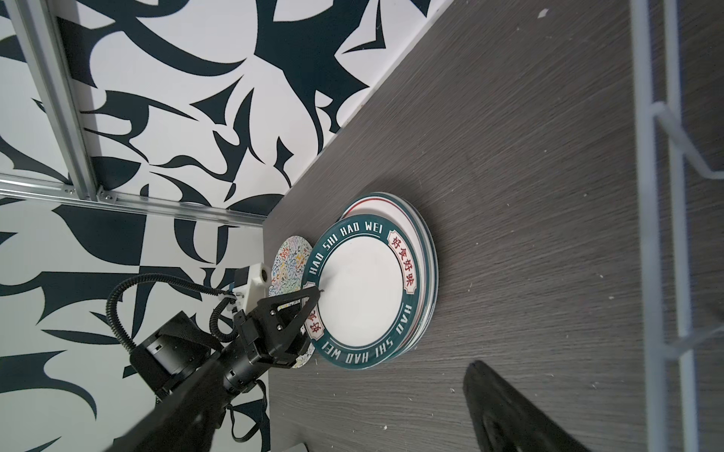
Taking depth into account, the spot at x=181, y=204 and the spot at x=451, y=405 are 29.3 inches apart.
Taking depth into account, the spot at x=595, y=92 and the spot at x=187, y=273 are 31.4 inches apart.
In this photo, of the spot at x=158, y=301 and the spot at x=610, y=388, the more distant one is the spot at x=158, y=301.
Along the camera's viewing axis, the spot at x=181, y=204 is 27.4 inches out.
The spot at x=451, y=405 lies at roughly 10.3 inches from the camera.
The camera is separated from the spot at x=511, y=158 by 9.5 inches.
In the real scene, the spot at x=158, y=301 and the spot at x=511, y=158 are separated by 29.5 inches, point to point.
Seen from the camera, the spot at x=595, y=92 lies at a depth of 7.8 inches.
